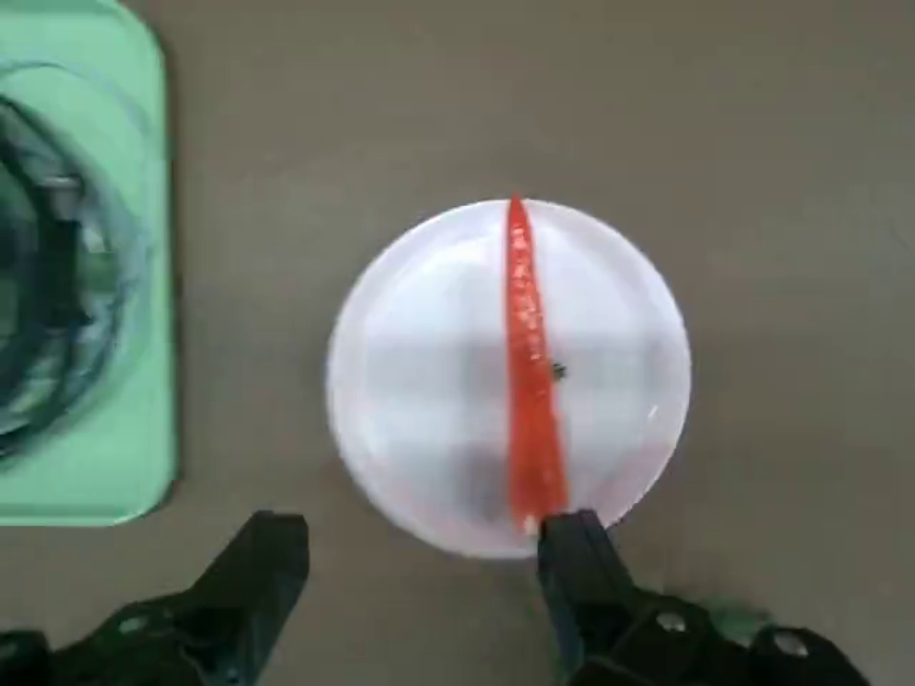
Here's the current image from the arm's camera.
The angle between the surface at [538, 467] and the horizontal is 12°.
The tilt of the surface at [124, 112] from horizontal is 0°.
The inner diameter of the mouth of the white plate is 17cm.
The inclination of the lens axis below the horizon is 85°.
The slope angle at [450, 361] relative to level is 3°.
